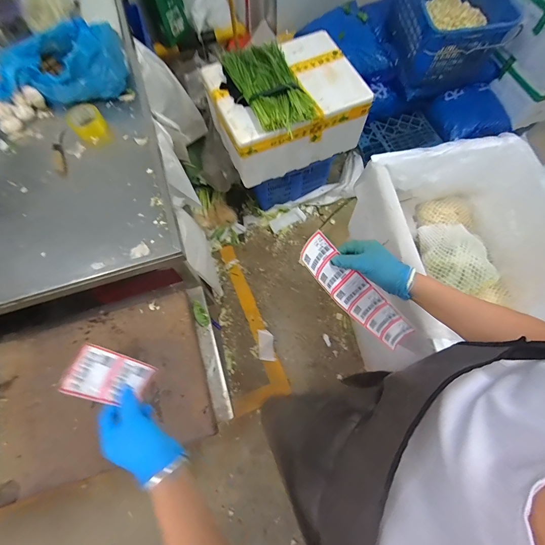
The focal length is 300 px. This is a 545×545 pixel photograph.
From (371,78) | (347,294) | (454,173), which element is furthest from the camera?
(371,78)

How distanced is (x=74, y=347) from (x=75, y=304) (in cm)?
23.0

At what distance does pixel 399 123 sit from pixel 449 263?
4.055 feet

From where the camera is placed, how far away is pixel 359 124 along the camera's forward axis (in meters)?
1.286

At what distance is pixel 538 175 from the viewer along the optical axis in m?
0.789

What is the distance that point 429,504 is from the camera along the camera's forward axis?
18.7cm

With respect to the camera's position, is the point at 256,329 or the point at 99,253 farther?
the point at 256,329

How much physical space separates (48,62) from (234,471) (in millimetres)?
1722

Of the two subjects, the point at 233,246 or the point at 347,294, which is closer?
the point at 347,294

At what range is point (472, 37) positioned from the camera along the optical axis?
4.368 ft

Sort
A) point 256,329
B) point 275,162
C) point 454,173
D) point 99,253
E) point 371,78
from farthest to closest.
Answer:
point 371,78 → point 256,329 → point 275,162 → point 454,173 → point 99,253

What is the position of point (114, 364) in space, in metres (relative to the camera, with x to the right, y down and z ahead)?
(-0.230, 0.134, 0.431)

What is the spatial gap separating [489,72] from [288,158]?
1.299 m

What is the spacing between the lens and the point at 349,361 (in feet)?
4.743

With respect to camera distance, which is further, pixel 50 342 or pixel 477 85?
pixel 477 85

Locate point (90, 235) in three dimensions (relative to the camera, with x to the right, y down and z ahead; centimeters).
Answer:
(-50.1, -10.3, 81.8)

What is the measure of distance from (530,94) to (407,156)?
1.443 meters

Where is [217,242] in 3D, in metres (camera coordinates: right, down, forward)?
(-0.307, -0.167, 1.644)

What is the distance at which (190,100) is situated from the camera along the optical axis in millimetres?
1493

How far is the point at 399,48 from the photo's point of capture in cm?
169.5

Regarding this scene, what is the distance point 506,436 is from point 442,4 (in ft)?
7.059

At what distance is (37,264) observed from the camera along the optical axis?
78.0cm

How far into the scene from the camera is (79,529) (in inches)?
47.27
